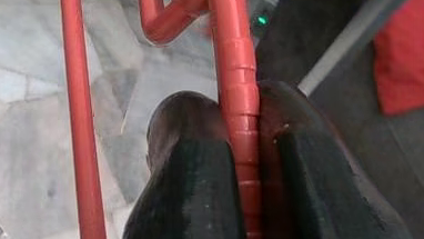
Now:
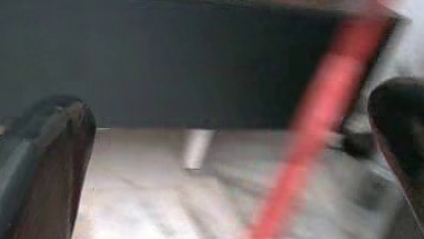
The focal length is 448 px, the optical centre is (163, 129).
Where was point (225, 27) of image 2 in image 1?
out of view
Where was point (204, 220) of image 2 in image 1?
[100, 35]
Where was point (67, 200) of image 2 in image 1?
on the gripper
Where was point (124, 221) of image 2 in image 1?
[19, 31]
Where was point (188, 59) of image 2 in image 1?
out of view
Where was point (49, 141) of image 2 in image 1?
on the gripper
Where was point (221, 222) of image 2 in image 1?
[117, 38]
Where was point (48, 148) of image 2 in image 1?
on the gripper
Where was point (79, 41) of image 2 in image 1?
out of view
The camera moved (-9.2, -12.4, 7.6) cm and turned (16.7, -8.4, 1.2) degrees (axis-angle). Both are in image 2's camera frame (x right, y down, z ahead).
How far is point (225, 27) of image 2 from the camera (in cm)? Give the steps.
Same point in image 1: out of view, so can't triangulate
Depth ≈ 95.1 cm
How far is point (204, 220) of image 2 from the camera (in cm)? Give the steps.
Same point in image 1: (100, 35)
Lens distortion: small
Corrected for the turn = (100, 35) rotated by (-16.7, 8.4, -1.2) degrees = (167, 168)
Parallax in y = 168 − 220 = -52 px
Pixels from centre = 168 − 129 = 39 px
Depth = (focal length × move down − pixels from centre × move ahead) / parallax = (448 × (-12.4) − 39 × 7.6) / (-52) = (-5555.2 − 296.4) / (-52) = -5851.6 / (-52) = 112.5 cm
